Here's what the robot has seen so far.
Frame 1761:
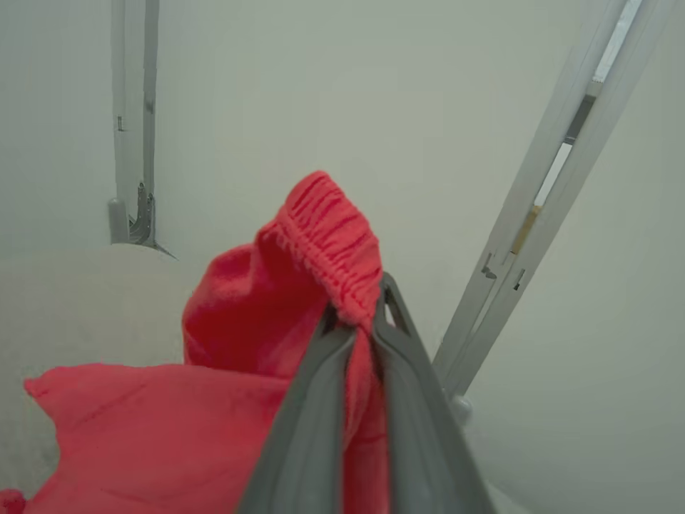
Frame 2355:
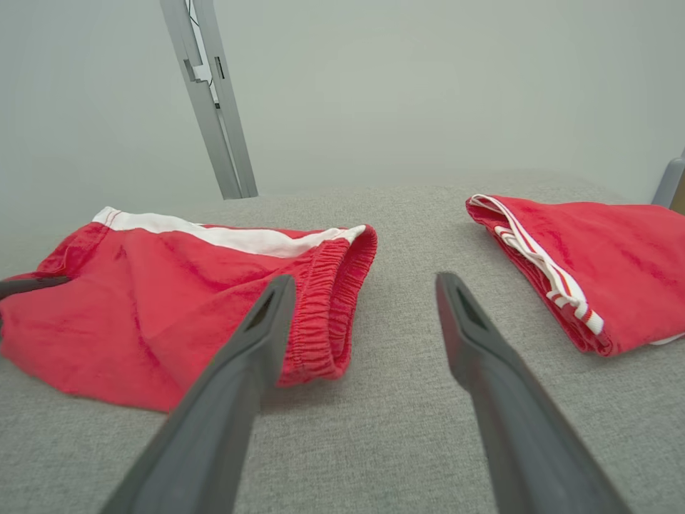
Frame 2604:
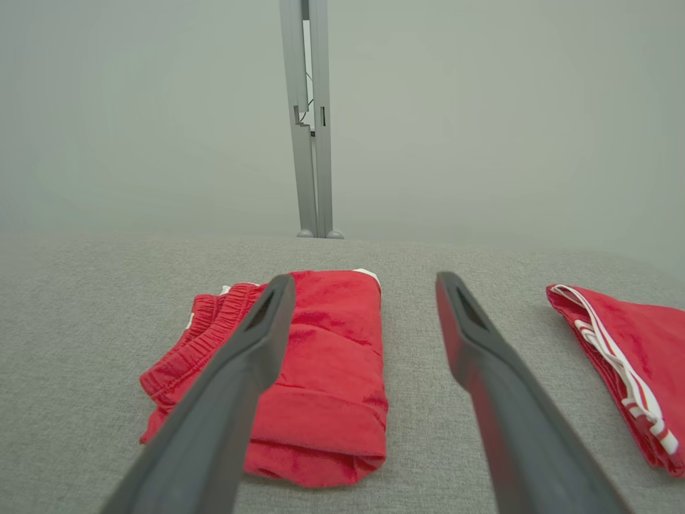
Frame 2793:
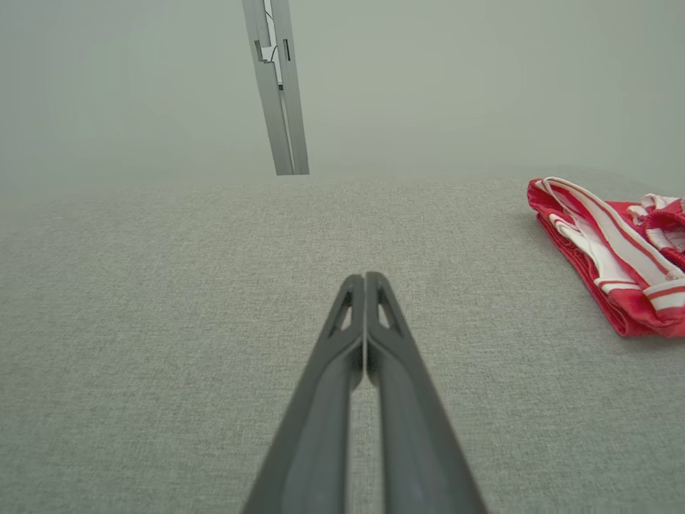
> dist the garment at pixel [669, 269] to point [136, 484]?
About 12.7 inches.
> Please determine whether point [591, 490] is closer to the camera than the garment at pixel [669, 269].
Yes.
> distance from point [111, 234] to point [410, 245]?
They're about 11.6 inches apart.
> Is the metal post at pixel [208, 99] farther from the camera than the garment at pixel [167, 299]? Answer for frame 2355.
Yes.
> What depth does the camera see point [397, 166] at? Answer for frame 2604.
Somewhere near 27.9 inches.
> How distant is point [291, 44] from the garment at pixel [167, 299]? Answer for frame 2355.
It's about 21.3 inches.
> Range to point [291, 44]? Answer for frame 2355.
I'd say 23.6 inches.
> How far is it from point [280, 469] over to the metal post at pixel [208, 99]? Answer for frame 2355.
Around 25.5 inches, point to point.
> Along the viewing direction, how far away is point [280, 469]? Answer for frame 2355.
It's 6.8 inches away.
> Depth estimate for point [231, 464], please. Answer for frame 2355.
Its depth is about 2.7 inches.
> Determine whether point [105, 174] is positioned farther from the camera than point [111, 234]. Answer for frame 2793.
Yes.
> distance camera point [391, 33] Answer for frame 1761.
Looks like 21.6 inches.
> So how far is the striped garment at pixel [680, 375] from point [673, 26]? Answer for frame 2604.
I'd say 24.3 inches.
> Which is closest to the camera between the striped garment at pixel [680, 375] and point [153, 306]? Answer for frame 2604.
That's the striped garment at pixel [680, 375].
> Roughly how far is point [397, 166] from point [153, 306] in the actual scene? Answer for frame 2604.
20.5 inches or so.
